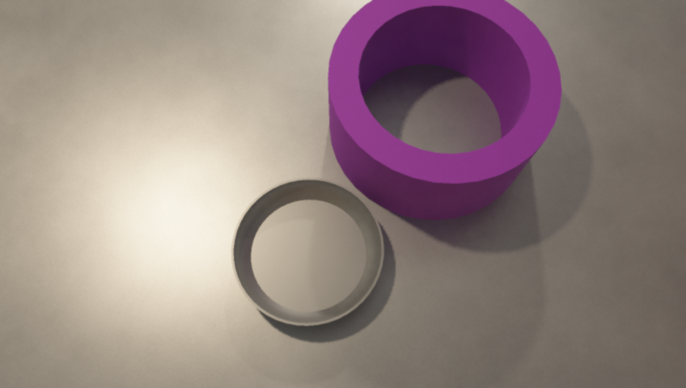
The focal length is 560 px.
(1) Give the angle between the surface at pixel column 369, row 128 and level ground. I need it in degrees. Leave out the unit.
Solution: 0
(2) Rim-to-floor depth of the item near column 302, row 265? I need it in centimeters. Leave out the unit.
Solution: 1
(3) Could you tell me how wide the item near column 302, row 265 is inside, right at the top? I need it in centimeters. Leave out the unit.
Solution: 7
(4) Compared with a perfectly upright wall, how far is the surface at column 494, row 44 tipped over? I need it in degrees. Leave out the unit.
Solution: 0
